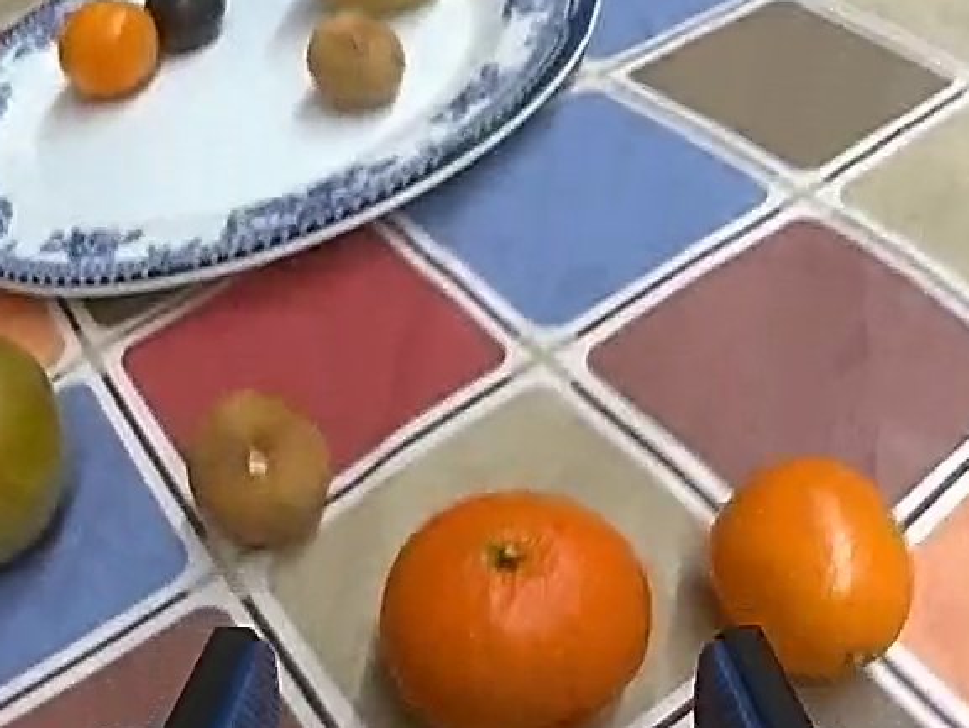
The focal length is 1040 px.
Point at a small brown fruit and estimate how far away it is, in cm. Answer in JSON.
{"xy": [261, 463], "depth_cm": 17.8}
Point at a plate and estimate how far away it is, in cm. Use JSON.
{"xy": [222, 167], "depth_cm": 27.2}
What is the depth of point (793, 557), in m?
0.147
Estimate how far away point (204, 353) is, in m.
0.229
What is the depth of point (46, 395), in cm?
19.0
